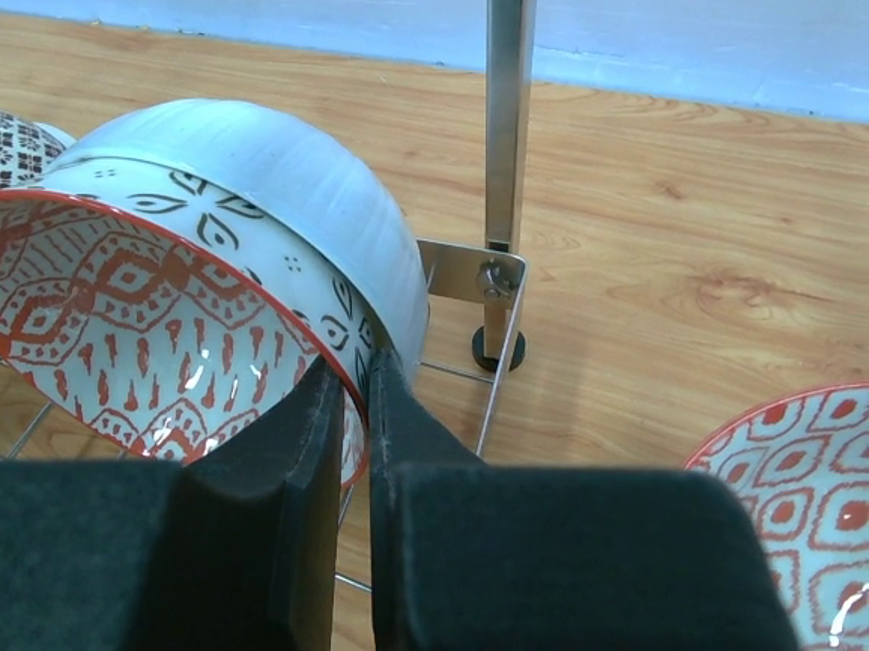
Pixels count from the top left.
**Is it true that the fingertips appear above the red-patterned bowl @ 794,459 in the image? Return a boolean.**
True.

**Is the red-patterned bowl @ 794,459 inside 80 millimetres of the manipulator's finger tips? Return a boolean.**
false

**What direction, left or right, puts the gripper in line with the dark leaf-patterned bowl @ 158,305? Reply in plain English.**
Left.

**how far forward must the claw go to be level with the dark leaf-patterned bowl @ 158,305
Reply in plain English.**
Close to 33 millimetres.

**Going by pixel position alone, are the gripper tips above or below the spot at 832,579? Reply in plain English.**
The gripper tips appear above the spot at 832,579 in the image.

